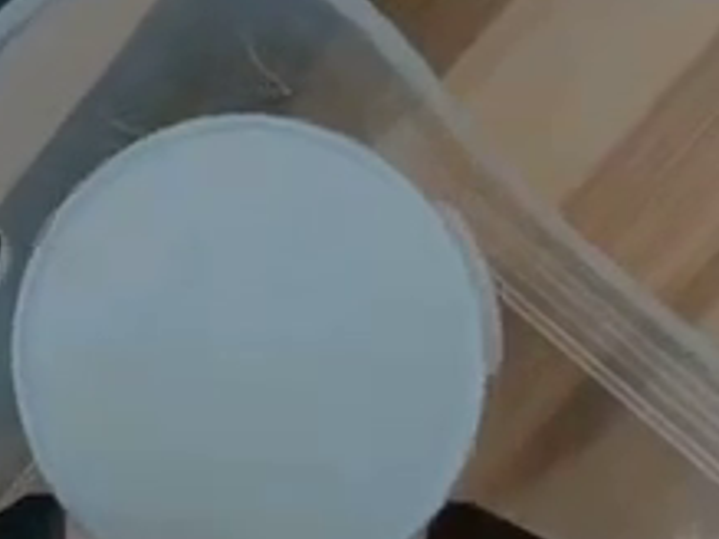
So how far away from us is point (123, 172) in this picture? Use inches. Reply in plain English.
Relative to the camera, point (123, 172) sits at a depth of 3.7 in.

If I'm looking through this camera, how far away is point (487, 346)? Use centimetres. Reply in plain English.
Point (487, 346) appears at a camera distance of 9.7 cm.

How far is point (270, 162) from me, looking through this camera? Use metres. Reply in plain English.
The camera is separated from point (270, 162) by 0.094 m.

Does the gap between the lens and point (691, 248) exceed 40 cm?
No.

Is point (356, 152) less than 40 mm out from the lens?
No.

